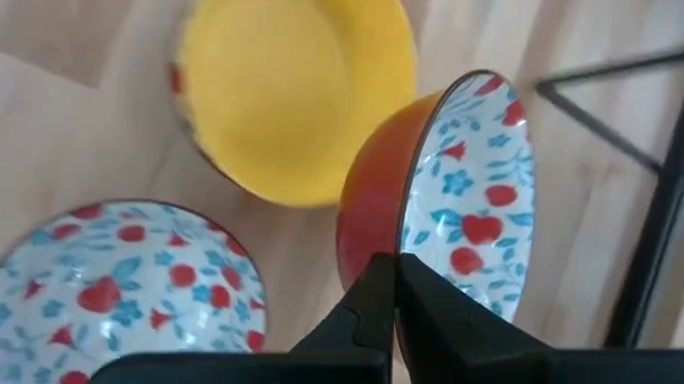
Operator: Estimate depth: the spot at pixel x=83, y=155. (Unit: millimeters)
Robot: Approximately 218mm.
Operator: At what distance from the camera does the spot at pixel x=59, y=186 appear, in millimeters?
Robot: Roughly 215mm.
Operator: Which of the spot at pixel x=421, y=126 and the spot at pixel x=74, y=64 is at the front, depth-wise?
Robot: Pretty sure it's the spot at pixel x=421, y=126.
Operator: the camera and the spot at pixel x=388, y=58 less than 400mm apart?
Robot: yes
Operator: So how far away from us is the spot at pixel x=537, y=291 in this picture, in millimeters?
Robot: I'd say 352mm.
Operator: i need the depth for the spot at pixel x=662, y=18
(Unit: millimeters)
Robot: Roughly 388mm.
